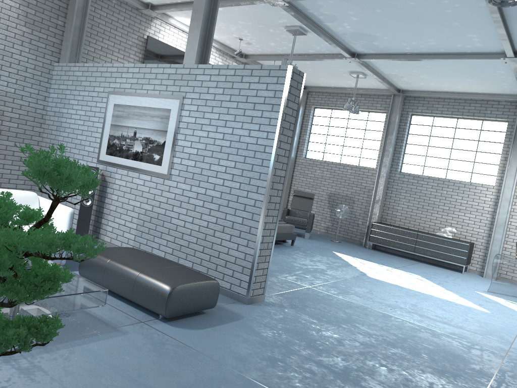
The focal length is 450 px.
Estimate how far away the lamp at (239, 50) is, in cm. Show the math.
Opposite edges: (242, 38), (237, 56)
Physical size ≈ 38.7 cm
Size in the image = √((242 − 237)² + (56 − 38)²) = 19 px
Distance from the camera = focal length × physical size / size in the image = 450 × 38.7 / 19 = 916.6 cm
